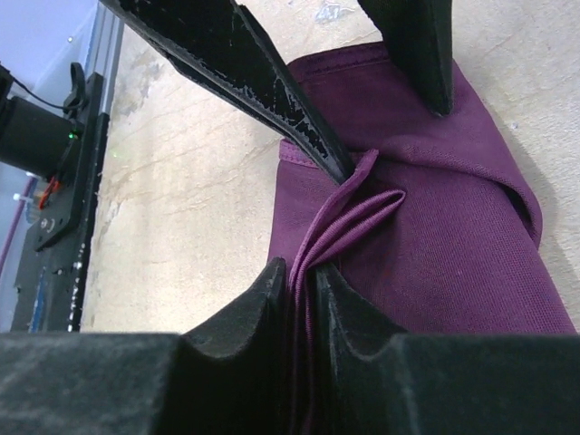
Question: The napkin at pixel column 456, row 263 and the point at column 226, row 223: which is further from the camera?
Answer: point at column 226, row 223

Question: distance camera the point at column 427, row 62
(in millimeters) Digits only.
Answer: 122

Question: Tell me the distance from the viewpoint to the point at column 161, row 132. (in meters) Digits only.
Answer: 0.307

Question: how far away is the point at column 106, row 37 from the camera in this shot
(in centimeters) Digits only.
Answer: 49.3

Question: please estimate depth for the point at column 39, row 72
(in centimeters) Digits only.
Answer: 65.4

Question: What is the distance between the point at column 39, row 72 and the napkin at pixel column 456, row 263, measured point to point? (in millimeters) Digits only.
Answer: 749

